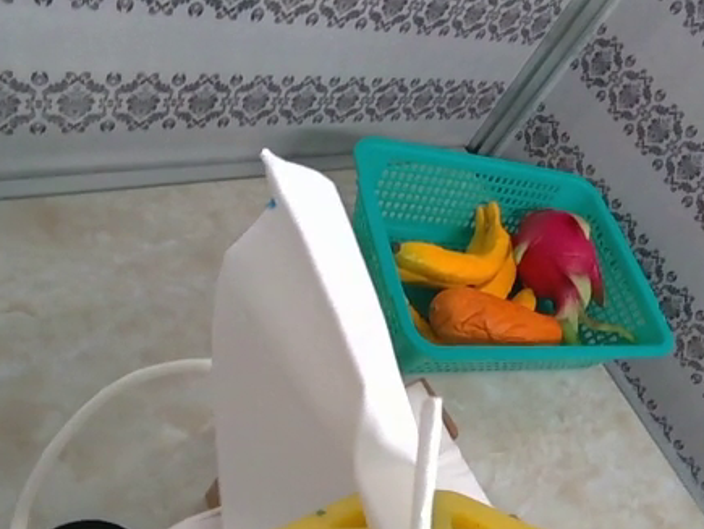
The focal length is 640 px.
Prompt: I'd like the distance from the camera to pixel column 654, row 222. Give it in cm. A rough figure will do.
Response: ~77 centimetres

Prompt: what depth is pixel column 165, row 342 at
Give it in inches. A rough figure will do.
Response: ~22 inches

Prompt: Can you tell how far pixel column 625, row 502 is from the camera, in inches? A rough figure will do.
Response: ~26 inches

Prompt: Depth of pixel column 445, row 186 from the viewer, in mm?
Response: ~747 millimetres

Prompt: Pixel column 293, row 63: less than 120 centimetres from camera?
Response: Yep

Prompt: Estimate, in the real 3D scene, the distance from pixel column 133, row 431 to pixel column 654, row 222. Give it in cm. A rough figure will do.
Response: ~64 centimetres

